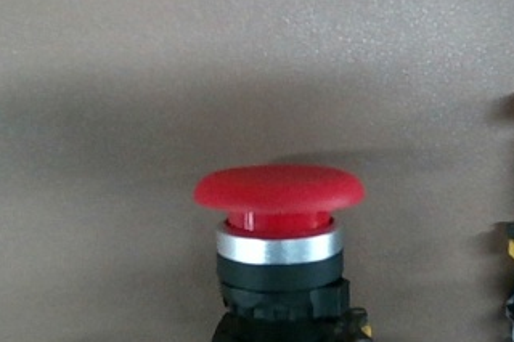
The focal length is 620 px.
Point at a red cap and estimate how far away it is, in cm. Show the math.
Location: (272, 201)
Opposite edges: (196, 201), (358, 201)
Apparent size = 358 − 196 = 162 px
Actual size ≈ 3.6 cm
Distance = focal length × actual size ÷ apparent size = 620 × 3.6 ÷ 162 = 13.8 cm
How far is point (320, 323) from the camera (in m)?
0.139
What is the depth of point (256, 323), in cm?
13.6
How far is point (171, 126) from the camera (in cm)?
16.2
